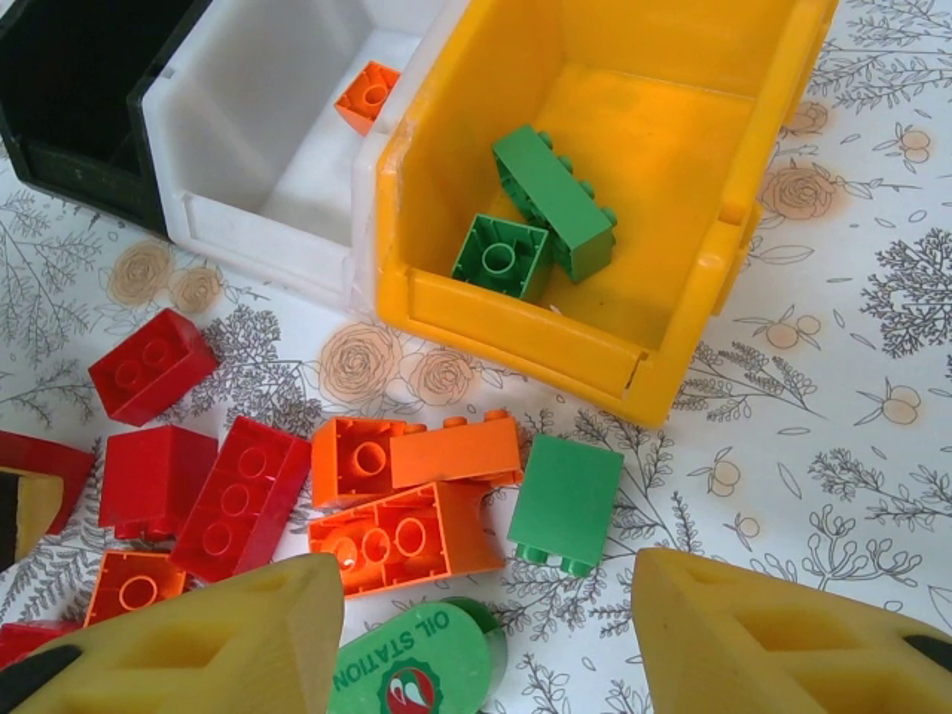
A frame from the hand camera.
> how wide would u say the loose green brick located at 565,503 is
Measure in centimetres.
3.1
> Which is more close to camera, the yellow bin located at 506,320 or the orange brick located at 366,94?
yellow bin
